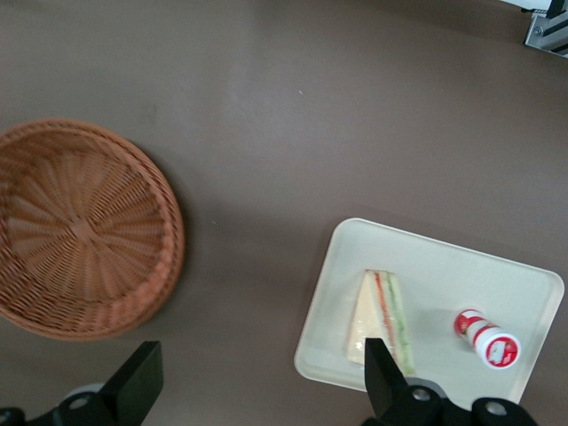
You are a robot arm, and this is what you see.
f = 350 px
Compute the norm of the vector from the red lid near (487, 337) to the sandwich near (379, 311). A rough figure will do.
144 mm
Compute the norm of the vector from the reddish-brown wicker basket near (80, 232) to the spot at pixel (164, 245). A rough figure will do.
134 mm
Compute the norm of the vector from the spot at pixel (453, 164) to the beige tray near (444, 275). A rough figure will do.
169 mm
